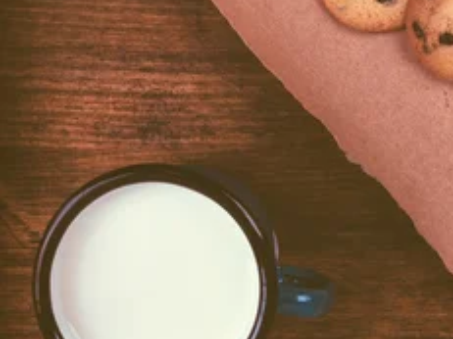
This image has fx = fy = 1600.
- the mug rim depth (from camera): 535 mm.
- range to the blue ceramic mug @ [163, 283]: 546 mm.
- line length the blue ceramic mug @ [163, 283] to the mug rim @ [173, 179]: 38 mm.
- estimated depth of the spot at [151, 202]: 545 mm.
- the spot at [163, 79] depth value: 609 mm.
- distance the spot at [238, 49] to the spot at [151, 202]: 85 mm.
- the spot at [418, 63] observed depth: 603 mm.
- distance camera to the spot at [238, 49]: 609 mm.
